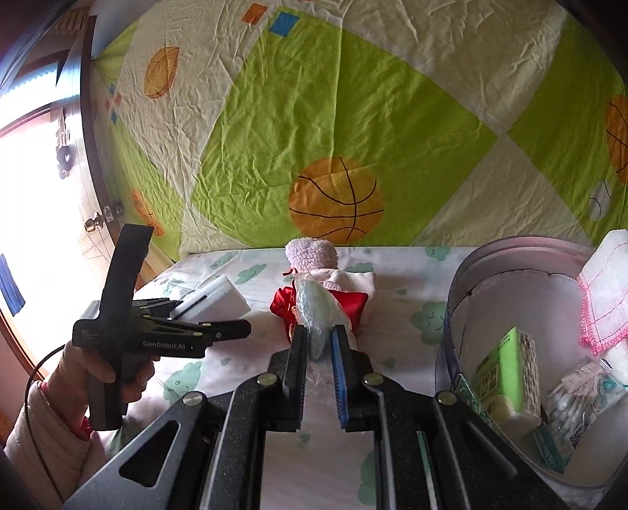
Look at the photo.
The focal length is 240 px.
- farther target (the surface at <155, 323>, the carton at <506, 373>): surface at <155, 323>
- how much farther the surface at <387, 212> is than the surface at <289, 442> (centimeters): 19.2
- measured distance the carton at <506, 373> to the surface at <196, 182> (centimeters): 52.2
